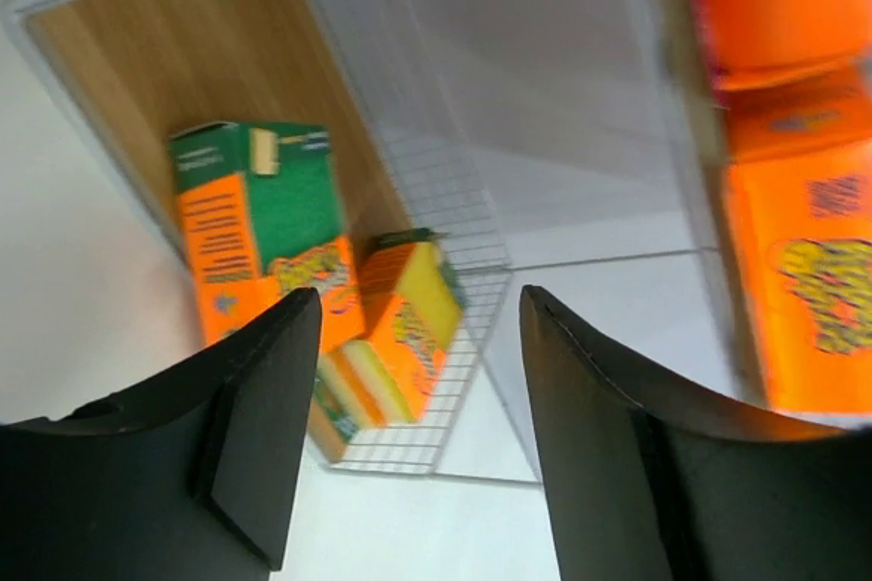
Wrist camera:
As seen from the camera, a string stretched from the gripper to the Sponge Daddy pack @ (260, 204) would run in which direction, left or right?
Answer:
Left
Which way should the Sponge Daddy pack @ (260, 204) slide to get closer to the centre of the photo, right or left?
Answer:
Right
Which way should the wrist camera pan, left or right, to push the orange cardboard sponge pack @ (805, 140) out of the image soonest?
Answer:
Left
